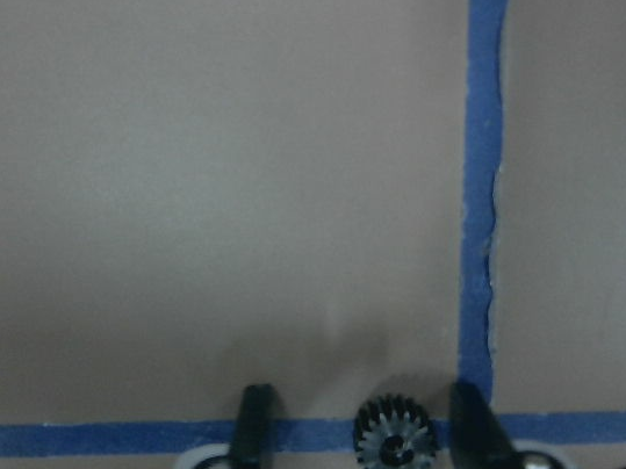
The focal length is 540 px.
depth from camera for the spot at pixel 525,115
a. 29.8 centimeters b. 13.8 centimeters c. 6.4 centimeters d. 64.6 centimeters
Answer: b
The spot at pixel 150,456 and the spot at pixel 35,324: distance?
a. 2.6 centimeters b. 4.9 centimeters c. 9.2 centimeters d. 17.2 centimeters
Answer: b
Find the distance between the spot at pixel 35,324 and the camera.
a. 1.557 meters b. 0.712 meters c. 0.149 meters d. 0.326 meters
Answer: c
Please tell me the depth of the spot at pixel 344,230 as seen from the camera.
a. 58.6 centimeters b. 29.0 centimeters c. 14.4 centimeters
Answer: c
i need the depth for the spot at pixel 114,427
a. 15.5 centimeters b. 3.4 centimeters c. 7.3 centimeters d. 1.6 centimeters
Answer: a
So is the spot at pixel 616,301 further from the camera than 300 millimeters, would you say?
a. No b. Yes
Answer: a
